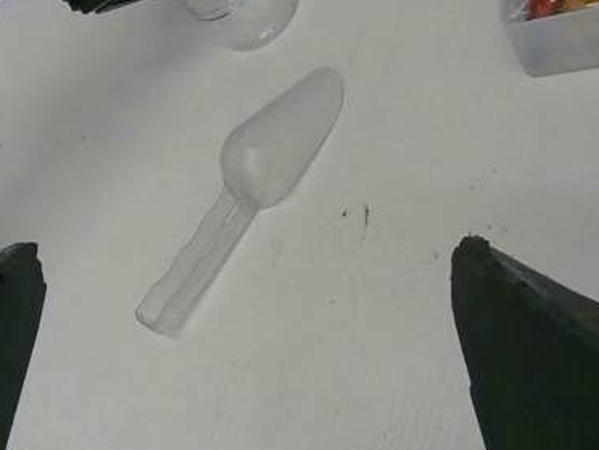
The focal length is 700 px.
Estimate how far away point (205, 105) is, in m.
0.59
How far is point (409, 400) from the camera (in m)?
0.39
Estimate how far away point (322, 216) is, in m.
0.48
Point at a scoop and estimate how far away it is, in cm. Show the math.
Pixel: (271, 147)
Edges: (145, 325), (326, 68)
Size in the image = sqrt((326 - 145)**2 + (325 - 68)**2) = 314 px
Real size ~ 23.2 cm
Distance = focal length * real size / size in the image = 700 * 23.2 / 314 = 51.7 cm
